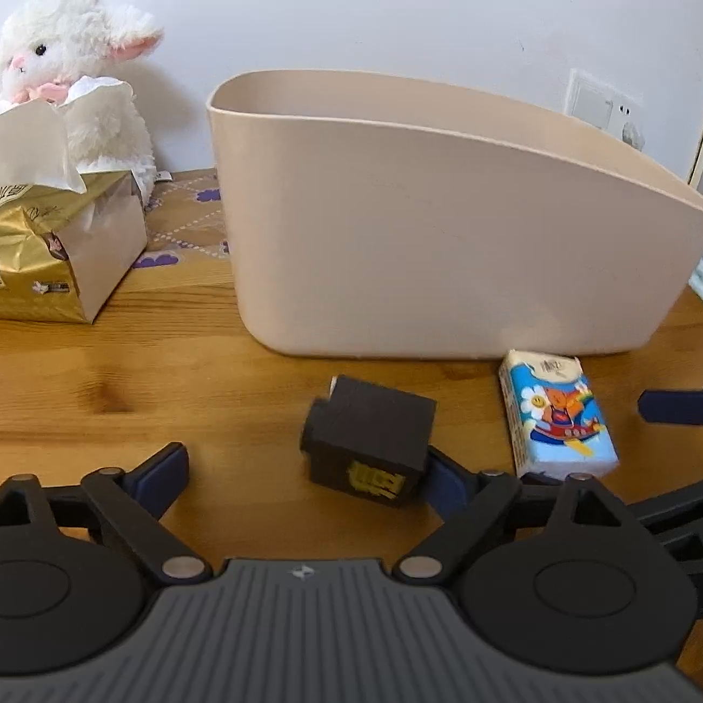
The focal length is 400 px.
Is the 0.07m finger gap wide enough to fit the black box at (370, 441)?
A. No
B. Yes
B. Yes
Take the tall bin at (438, 244) as the reference point: in the frame, is the black box at (370, 441) up or down from it?
A. up
B. down
B. down
